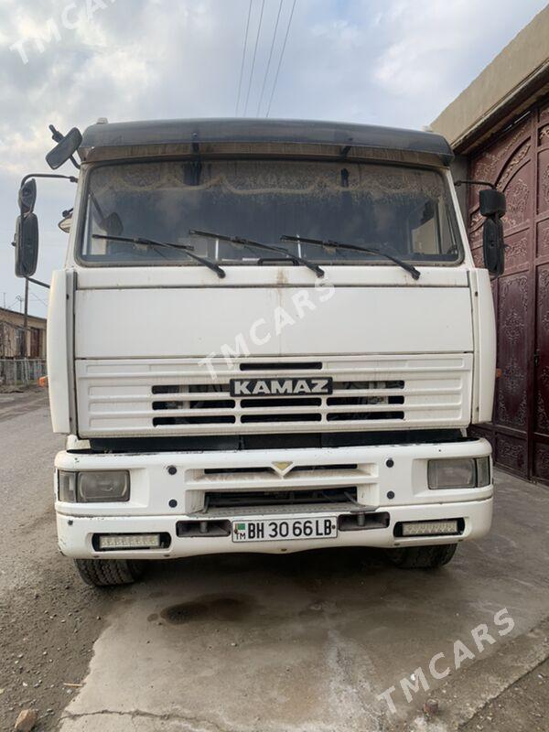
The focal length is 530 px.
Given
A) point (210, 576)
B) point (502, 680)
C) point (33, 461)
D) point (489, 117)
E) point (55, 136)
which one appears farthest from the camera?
point (33, 461)

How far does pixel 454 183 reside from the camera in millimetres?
3352

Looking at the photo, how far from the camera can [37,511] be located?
207 inches

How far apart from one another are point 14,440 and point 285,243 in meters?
8.29

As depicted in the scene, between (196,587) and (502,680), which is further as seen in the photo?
(196,587)

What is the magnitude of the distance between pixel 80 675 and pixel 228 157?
285cm

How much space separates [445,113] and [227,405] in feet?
21.9

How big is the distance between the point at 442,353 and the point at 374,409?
0.47 m

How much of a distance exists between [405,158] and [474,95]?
14.4 feet

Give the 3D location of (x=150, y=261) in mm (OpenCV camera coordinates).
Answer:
(-673, -569, 2895)

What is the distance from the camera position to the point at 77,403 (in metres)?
2.71

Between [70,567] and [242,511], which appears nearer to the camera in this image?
[242,511]

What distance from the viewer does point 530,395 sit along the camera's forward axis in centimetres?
594

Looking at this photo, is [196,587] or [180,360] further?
[196,587]

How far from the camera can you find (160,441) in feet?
9.23

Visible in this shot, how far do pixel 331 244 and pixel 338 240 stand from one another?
0.08m

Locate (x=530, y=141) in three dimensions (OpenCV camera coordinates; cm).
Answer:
(286, -252, 597)

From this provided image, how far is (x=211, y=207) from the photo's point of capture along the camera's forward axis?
308 cm

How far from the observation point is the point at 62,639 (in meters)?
2.92

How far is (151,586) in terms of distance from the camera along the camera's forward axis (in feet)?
11.5

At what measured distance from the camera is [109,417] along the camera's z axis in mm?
2723

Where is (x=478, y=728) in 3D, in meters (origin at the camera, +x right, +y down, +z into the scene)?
(0.83, 1.47, 2.16)

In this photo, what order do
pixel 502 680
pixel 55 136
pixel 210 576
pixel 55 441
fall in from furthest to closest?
1. pixel 55 441
2. pixel 210 576
3. pixel 55 136
4. pixel 502 680
